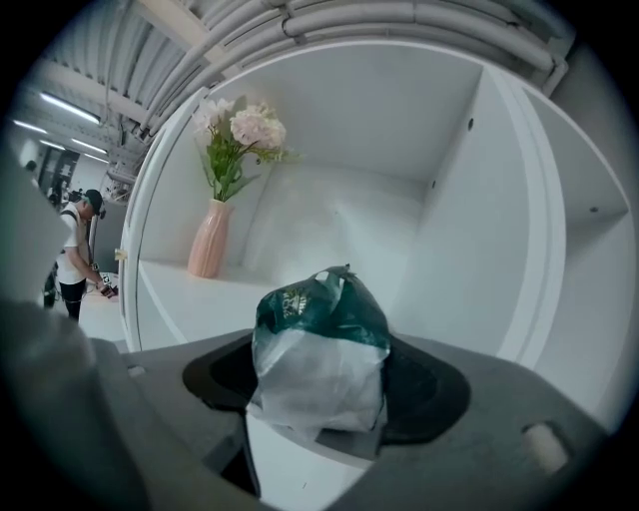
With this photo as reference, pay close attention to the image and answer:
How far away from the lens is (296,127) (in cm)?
22.2

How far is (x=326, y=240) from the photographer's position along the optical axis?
1.029ft

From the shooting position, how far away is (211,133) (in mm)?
154

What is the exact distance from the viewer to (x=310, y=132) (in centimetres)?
22.9

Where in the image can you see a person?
(75, 249)

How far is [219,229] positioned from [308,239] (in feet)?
0.581

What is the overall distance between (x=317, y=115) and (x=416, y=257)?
0.277 m

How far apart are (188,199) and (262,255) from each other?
20.6 cm

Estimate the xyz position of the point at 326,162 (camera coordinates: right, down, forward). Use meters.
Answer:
(0.017, -0.210, 0.307)

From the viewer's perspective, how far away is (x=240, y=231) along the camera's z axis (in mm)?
356

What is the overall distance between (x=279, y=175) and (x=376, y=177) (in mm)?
247

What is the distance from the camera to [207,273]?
0.721 ft

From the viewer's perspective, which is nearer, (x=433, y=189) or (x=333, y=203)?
(x=433, y=189)

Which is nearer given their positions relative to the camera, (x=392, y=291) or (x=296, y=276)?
(x=392, y=291)

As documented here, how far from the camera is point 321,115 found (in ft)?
0.614

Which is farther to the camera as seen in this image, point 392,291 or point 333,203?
point 333,203

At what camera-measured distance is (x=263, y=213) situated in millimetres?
372

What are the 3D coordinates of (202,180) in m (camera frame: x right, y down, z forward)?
(-0.222, -0.143, 0.226)
